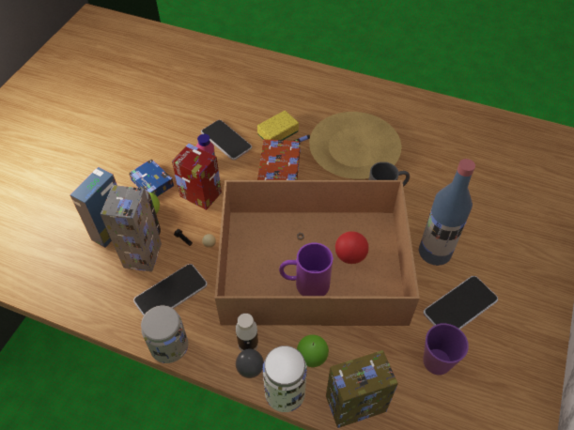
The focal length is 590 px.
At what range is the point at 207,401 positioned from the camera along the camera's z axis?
77.19 inches

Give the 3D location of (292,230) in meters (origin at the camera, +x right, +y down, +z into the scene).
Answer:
(0.013, 0.037, 1.391)

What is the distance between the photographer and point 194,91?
1682 millimetres

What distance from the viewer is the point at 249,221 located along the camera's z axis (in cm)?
140.7

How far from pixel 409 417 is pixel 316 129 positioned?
0.77 meters

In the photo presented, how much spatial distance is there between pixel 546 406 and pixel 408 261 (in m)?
0.38

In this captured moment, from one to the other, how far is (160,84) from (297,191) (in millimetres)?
610

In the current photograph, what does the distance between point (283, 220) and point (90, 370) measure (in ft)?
3.44

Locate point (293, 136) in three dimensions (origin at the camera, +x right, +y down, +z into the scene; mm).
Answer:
(18, -210, 1576)

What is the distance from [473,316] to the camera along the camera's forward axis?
1.25 meters

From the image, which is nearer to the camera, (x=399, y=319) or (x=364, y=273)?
(x=399, y=319)

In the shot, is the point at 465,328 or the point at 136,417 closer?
the point at 465,328

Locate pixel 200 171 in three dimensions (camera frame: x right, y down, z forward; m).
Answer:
(-0.195, -0.098, 1.328)

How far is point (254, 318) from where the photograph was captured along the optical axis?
1.22 m

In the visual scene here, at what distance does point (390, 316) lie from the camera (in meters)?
1.22

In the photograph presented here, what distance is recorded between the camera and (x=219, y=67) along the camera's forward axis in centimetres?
174.5

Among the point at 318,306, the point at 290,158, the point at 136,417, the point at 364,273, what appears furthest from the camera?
the point at 136,417

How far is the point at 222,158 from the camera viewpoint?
1.53 metres

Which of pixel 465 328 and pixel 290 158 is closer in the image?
pixel 465 328

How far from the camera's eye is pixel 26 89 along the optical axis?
5.539 feet

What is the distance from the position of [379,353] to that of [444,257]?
0.36 meters

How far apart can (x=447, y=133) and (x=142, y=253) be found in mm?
859

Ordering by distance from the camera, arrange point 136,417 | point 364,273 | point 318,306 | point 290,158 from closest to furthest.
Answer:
point 318,306
point 364,273
point 290,158
point 136,417
